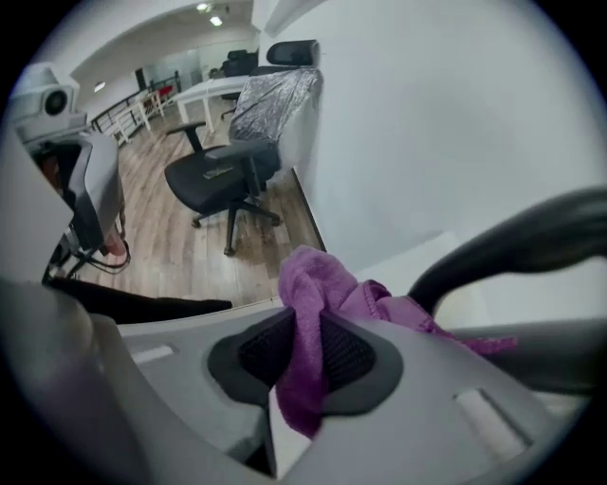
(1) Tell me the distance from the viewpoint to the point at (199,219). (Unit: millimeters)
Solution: ~844 mm.
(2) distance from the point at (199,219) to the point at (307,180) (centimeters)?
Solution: ~77.9 cm.
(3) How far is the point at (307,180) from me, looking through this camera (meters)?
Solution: ~0.866 m.
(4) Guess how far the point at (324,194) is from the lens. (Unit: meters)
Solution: ~0.688 m.
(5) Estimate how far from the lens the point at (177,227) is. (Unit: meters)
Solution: ~0.827 m.
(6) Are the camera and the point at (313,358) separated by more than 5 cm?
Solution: Yes.
